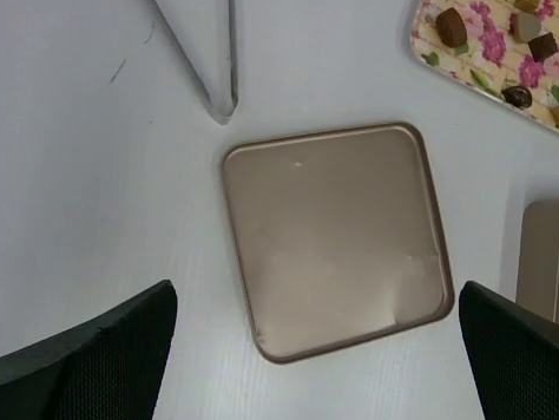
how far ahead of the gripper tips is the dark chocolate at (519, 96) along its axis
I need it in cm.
about 31 centimetres
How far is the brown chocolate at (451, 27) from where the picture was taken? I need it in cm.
about 42 centimetres
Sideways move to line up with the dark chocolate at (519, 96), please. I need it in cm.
19 centimetres to the right
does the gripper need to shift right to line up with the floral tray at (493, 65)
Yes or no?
yes
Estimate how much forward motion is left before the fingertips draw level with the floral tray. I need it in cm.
about 34 centimetres
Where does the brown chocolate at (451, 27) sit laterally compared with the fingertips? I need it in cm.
12 centimetres to the right
